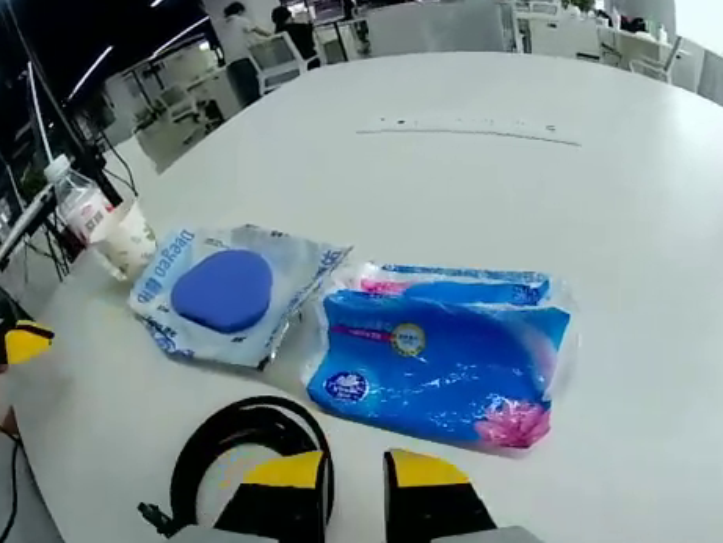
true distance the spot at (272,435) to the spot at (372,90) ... 24.3 in
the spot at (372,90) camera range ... 22.9 in
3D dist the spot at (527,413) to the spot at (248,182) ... 15.7 in
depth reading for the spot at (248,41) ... 93.0 in
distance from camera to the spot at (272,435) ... 6.4 in
